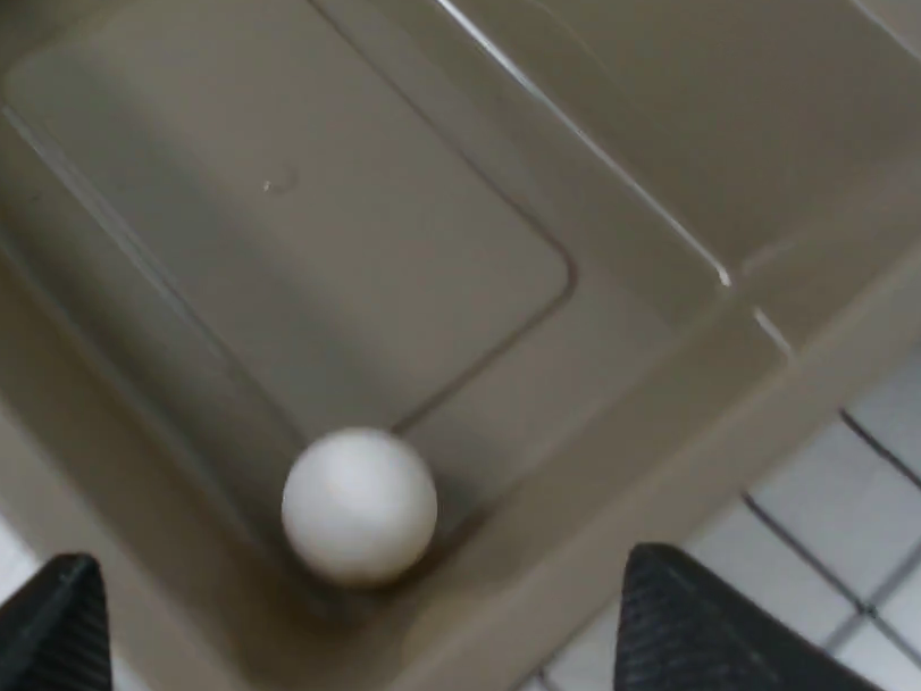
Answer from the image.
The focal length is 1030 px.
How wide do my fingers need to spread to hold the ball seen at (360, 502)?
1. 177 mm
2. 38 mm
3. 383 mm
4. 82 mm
2
